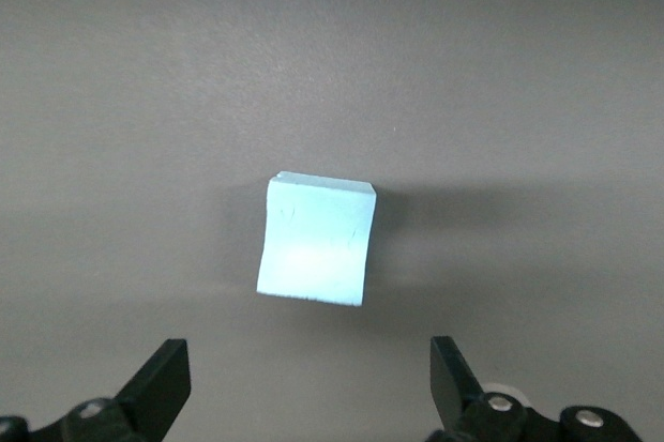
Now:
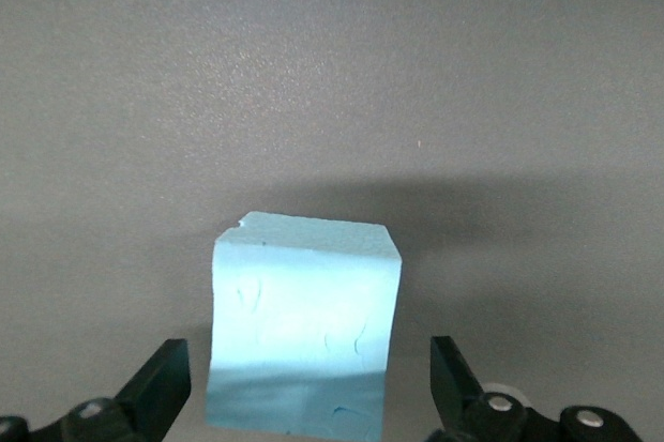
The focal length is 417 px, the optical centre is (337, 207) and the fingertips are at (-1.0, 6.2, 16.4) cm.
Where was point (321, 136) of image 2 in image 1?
[330, 122]
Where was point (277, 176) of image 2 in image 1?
[300, 148]
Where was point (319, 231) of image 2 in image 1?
[328, 183]
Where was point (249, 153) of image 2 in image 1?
[281, 132]
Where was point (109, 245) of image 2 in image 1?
[184, 191]
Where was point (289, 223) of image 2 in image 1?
[308, 177]
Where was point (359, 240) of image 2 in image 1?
[352, 186]
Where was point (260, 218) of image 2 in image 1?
[289, 174]
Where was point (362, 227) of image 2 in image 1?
[355, 183]
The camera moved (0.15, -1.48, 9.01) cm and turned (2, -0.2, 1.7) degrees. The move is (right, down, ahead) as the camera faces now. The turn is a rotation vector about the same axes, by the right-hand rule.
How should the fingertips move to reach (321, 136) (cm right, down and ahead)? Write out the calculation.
In image 1: (330, 122)
Lens distortion: small
With the camera's turn undone = (330, 122) rotated by (-2, 0.2, -1.7) degrees = (329, 137)
Shift in x = 329 − 321 = 8 px, too small to triangulate
Estimated depth ≈ 17.5 cm
Right of the camera = (x − centre x) × depth / focal length = (321 − 337) × 17.5 / 417 = -0.7 cm
Down from the camera = (y − centre y) × depth / focal length = (136 − 207) × 17.5 / 417 = -3.0 cm
Offset = (right, down, depth) − fingertips = (-0.7, -3.0, 17.5) − (-1.0, 6.2, 16.4) = (0.3, -9.2, 1.1) cm
Is that point where the fingertips would close? no
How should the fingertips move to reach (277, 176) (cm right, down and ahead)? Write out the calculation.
In image 1: (300, 148)
Lens distortion: small
With the camera's turn undone = (300, 148) rotated by (-2, 0.2, -1.7) degrees = (300, 164)
Shift in x = 300 − 277 = 23 px
Pixels from centre = 300 − 337 = -37 px
Depth = (focal length × move right − pixels from centre × move ahead) / shift = (417 × 0.15 − (-37) × 9.01) / 23 = (62.55 − (-333.37)) / 23 = 395.92 / 23 = 17.2 cm
Right of the camera = (x − centre x) × depth / focal length = (277 − 337) × 17.2 / 417 = -2.5 cm
Down from the camera = (y − centre y) × depth / focal length = (176 − 207) × 17.2 / 417 = -1.3 cm
Offset = (right, down, depth) − fingertips = (-2.5, -1.3, 17.2) − (-1.0, 6.2, 16.4) = (-1.5, -7.5, 0.8) cm
Is that point where the fingertips would close? no
